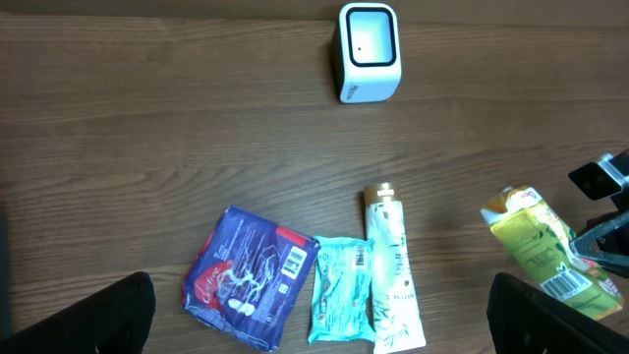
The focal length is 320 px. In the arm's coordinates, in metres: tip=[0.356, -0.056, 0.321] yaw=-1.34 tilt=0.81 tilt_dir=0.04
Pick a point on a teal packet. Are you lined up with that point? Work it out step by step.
Teal packet: at (346, 252)
Spot straight below the gripper: (266, 288)
Error right in the picture: about 0.100 m
Error up in the picture: about 0.045 m
Picture right, in the arm's axes = (cos(yaw), sin(yaw)) = (cos(-1.34), sin(-1.34)) = (0.229, -0.973)
Picture up, in the arm's axes = (-sin(yaw), cos(yaw)) = (0.973, 0.229)
Move = error right * picture right + error up * picture up = 0.100 * (0.229, -0.973) + 0.045 * (0.973, 0.229) = (0.067, -0.087) m
Goal = tip + move = (0.356, -0.056) + (0.067, -0.087) = (0.423, -0.143) m
Distance to move = sqrt(0.067^2 + (-0.087)^2) = 0.110 m
Lined up (within 0.02 m)? 0.110 >= 0.02, so no
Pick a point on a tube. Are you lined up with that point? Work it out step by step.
Tube: at (394, 299)
Spot straight below the gripper: (266, 288)
Error right in the picture: about 0.158 m
Error up in the picture: about -0.010 m
Picture right, in the arm's axes = (cos(yaw), sin(yaw)) = (cos(-1.34), sin(-1.34)) = (0.229, -0.973)
Picture up, in the arm's axes = (-sin(yaw), cos(yaw)) = (0.973, 0.229)
Move = error right * picture right + error up * picture up = 0.158 * (0.229, -0.973) + (-0.010) * (0.973, 0.229) = (0.026, -0.156) m
Goal = tip + move = (0.356, -0.056) + (0.026, -0.156) = (0.382, -0.212) m
Distance to move = sqrt(0.026^2 + (-0.156)^2) = 0.158 m
Lined up (within 0.02 m)? 0.158 >= 0.02, so no
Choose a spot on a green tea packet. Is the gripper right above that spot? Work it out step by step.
Green tea packet: at (534, 234)
Spot straight below the gripper: (266, 288)
Error right in the picture: about 0.257 m
Error up in the picture: about 0.054 m
Picture right, in the arm's axes = (cos(yaw), sin(yaw)) = (cos(-1.34), sin(-1.34)) = (0.229, -0.973)
Picture up, in the arm's axes = (-sin(yaw), cos(yaw)) = (0.973, 0.229)
Move = error right * picture right + error up * picture up = 0.257 * (0.229, -0.973) + 0.054 * (0.973, 0.229) = (0.111, -0.238) m
Goal = tip + move = (0.356, -0.056) + (0.111, -0.238) = (0.467, -0.294) m
Distance to move = sqrt(0.111^2 + (-0.238)^2) = 0.263 m
Lined up (within 0.02 m)? 0.263 >= 0.02, so no
